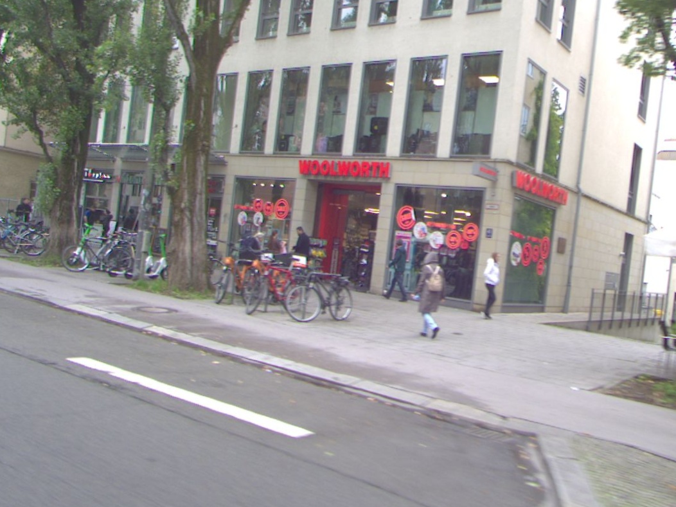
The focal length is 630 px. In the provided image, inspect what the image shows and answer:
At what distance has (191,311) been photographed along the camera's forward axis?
12111 mm

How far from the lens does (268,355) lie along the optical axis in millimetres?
8764

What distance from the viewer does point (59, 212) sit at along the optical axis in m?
19.5

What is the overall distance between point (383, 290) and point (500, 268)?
13.1 ft

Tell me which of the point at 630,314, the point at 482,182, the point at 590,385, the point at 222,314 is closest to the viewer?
the point at 590,385

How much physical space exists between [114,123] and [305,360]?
26313mm

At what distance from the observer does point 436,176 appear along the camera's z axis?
1898 centimetres

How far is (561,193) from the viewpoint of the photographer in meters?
20.2

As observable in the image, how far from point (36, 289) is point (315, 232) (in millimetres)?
11167

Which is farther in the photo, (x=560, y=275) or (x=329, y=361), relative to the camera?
(x=560, y=275)

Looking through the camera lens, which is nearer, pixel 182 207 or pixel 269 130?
pixel 182 207

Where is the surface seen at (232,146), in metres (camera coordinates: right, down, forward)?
(-3.92, -3.95, 25.44)

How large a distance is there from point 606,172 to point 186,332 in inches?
758

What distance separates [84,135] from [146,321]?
10.6 metres

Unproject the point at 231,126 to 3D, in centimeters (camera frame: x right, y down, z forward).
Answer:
(-432, -508, 2778)

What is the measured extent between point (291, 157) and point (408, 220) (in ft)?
18.5

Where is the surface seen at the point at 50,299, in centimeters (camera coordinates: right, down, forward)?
(-506, 79, 1238)

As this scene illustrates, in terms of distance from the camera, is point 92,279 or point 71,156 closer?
point 92,279

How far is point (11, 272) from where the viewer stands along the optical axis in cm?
1595

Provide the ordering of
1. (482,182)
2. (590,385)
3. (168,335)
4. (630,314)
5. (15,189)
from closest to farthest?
(590,385) < (168,335) < (482,182) < (630,314) < (15,189)

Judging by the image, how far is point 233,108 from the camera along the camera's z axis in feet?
90.7

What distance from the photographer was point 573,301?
73.0 ft

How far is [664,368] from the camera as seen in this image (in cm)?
1044
